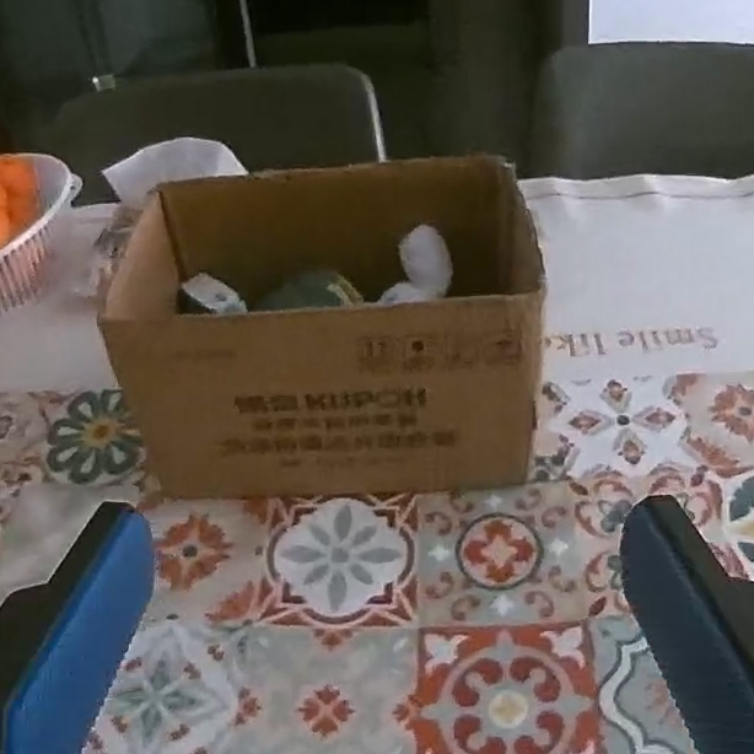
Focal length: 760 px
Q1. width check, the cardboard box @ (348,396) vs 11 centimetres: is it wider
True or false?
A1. True.

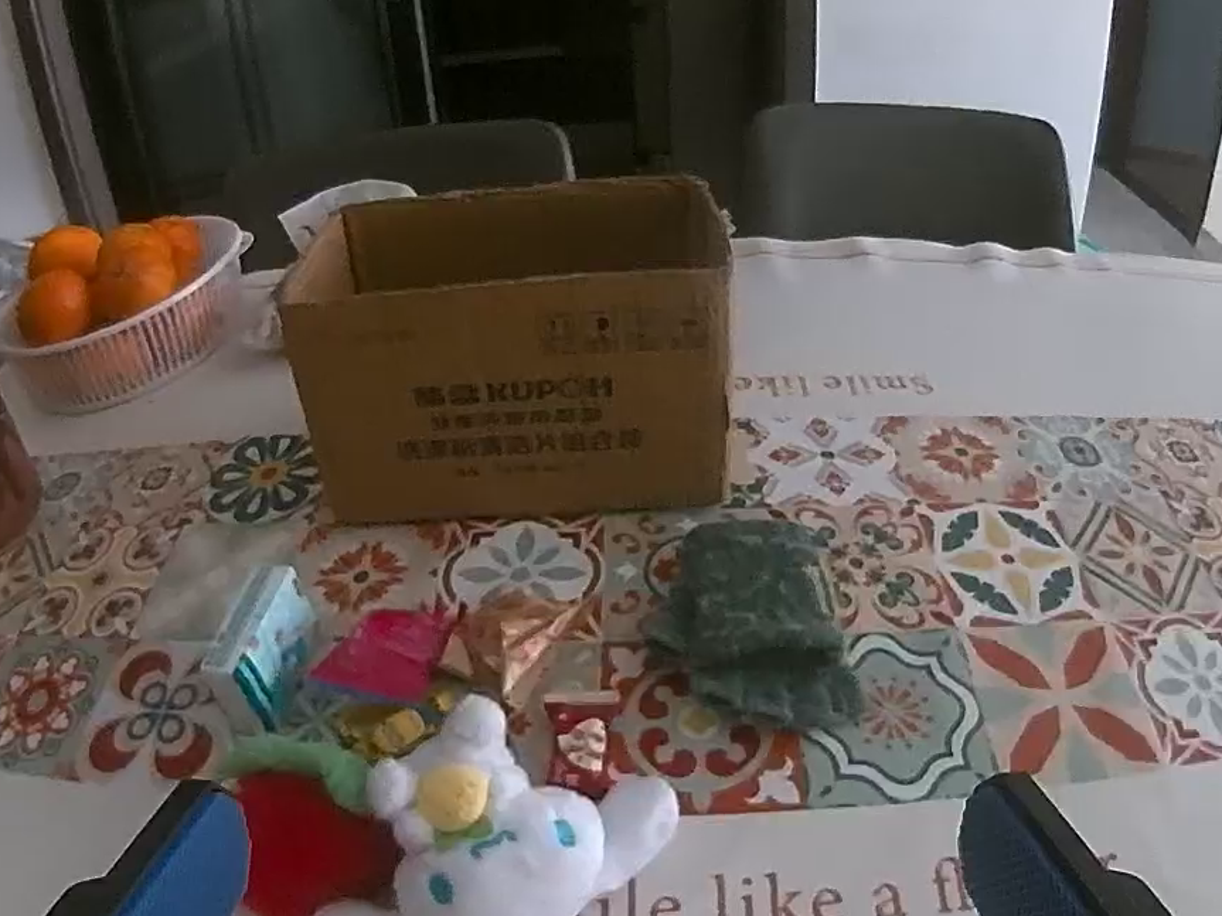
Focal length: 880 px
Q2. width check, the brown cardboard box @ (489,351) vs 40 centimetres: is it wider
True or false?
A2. False.

